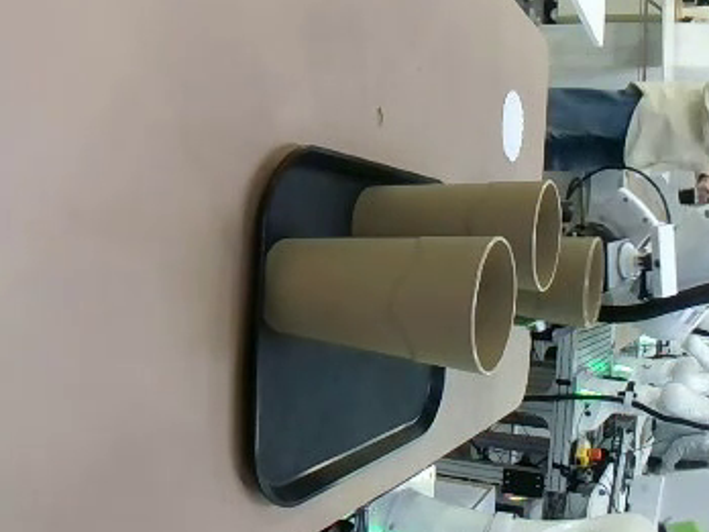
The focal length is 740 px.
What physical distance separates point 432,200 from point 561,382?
204.4 cm

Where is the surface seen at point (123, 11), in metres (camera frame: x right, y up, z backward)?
(-0.127, 0.135, -0.370)

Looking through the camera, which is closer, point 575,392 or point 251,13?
point 251,13

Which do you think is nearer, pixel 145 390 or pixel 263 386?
pixel 145 390

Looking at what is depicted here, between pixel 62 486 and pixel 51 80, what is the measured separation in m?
0.203

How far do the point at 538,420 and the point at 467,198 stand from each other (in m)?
2.243

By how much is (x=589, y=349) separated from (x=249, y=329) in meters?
2.384

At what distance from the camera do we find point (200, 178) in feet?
1.451

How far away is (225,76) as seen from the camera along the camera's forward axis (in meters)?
0.454

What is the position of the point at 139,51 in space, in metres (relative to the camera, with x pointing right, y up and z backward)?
(-0.121, 0.116, -0.386)

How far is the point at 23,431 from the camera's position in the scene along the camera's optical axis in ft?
1.101

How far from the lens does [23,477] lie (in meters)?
0.335

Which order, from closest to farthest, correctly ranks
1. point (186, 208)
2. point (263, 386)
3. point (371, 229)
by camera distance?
point (186, 208)
point (263, 386)
point (371, 229)

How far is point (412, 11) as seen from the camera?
0.675 metres

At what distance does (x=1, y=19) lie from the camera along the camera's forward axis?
11.92 inches

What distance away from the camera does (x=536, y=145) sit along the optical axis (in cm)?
110.0

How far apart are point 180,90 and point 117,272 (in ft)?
0.365

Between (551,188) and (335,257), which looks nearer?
(335,257)

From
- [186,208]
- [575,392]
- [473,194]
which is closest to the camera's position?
[186,208]

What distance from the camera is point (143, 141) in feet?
1.304

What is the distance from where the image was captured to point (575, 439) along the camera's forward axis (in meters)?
2.391

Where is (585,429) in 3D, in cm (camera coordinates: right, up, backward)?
(78.7, -56.5, -241.6)

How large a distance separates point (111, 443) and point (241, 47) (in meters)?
0.255
